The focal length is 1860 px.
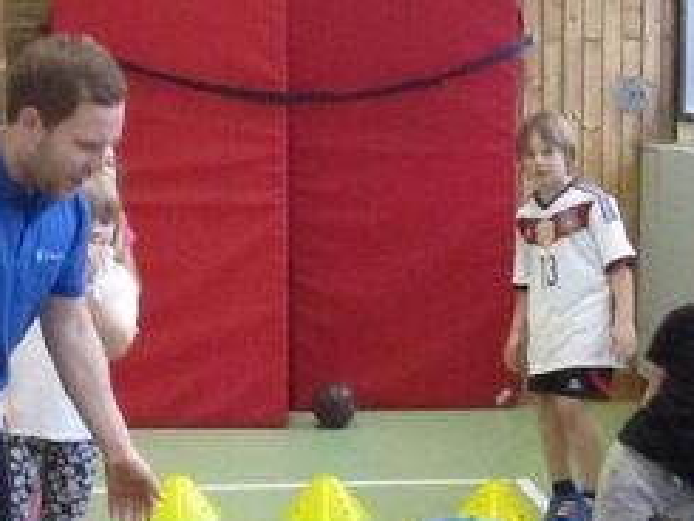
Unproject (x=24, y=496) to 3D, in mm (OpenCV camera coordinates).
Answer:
(-890, 651, 5081)

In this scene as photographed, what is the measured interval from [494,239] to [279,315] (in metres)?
1.00

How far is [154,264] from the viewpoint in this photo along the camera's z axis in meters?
7.90

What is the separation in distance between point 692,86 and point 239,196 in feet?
7.20

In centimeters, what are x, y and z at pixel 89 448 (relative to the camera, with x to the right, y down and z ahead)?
(-64, 47, 462)

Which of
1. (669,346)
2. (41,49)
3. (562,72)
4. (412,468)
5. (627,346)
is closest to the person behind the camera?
(41,49)

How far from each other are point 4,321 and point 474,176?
501cm

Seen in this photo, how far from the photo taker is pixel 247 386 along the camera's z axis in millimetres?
7940

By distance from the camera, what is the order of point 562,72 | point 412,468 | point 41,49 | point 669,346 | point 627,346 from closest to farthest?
point 41,49, point 669,346, point 627,346, point 412,468, point 562,72

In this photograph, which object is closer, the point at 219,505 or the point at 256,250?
the point at 219,505

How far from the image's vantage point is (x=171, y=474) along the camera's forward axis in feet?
22.5

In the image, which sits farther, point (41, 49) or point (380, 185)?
point (380, 185)

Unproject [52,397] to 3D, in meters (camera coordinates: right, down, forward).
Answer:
(-0.73, 0.34, 4.58)

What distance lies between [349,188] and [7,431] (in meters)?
3.64

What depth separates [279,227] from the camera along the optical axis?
26.2 feet

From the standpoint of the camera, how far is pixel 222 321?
7928 mm

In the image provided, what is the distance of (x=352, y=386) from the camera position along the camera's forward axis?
8.18 metres

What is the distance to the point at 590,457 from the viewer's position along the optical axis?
6140mm

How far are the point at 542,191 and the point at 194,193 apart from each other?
88.5 inches

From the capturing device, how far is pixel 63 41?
120 inches

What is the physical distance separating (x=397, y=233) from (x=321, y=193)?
1.22ft

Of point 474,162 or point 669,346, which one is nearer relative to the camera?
point 669,346

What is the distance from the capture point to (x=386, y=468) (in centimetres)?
698
